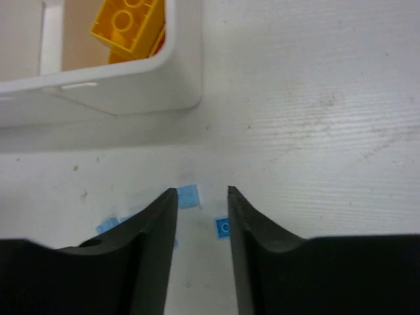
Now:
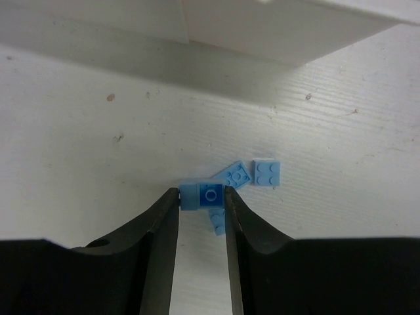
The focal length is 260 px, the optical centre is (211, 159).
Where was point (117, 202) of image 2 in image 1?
hidden
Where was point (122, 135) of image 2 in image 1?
[86, 192]
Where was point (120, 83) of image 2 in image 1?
[80, 156]
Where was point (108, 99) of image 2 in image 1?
[74, 169]
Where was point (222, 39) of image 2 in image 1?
[122, 108]
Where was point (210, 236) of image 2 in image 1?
hidden
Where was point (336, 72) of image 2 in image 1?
[224, 102]
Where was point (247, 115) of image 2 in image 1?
[166, 154]
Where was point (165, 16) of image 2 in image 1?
[72, 107]
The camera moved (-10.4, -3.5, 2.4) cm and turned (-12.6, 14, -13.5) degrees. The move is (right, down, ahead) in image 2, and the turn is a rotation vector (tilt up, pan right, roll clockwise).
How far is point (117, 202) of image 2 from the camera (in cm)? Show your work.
Same point in image 1: hidden, so can't triangulate
Depth by eye ≈ 17.6 cm
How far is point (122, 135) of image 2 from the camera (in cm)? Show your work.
Same point in image 1: (86, 192)
Lens distortion: small
Corrected for the turn = (86, 192) rotated by (12.6, -14, 13.5) degrees = (-4, 91)
Parallax in x = -4 - 122 = -126 px
Pixels from centre = -4 - 211 = -215 px
Depth = (focal length × move right - pixels from centre × move ahead) / parallax = (260 × (-10.4) - (-215) × 2.4) / (-126) = (-2704 - (-516)) / (-126) = -2188 / (-126) = 17.4 cm
